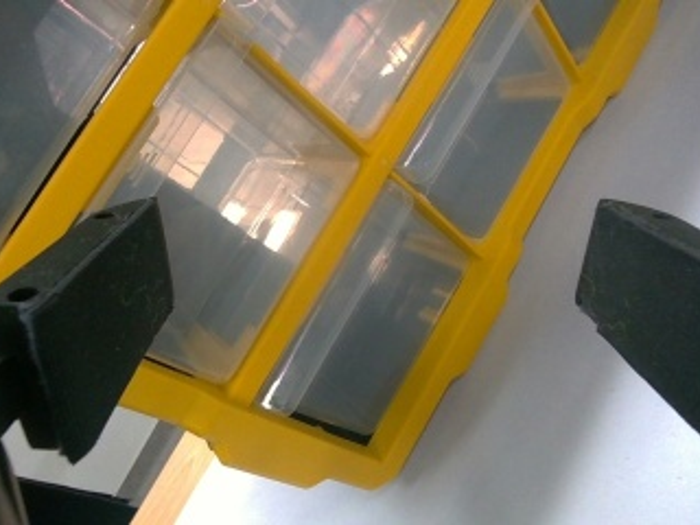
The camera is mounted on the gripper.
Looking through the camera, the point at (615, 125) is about 27.3 cm away.
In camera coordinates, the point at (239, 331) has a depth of 19.3 cm.
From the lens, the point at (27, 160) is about 14.7 cm away.
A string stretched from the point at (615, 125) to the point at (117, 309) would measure 28.6 cm.
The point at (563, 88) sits 27.4 cm from the camera.
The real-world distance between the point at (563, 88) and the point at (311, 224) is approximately 17.8 cm.
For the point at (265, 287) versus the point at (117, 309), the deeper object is the point at (265, 287).
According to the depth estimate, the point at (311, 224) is 20.2 cm from the camera.
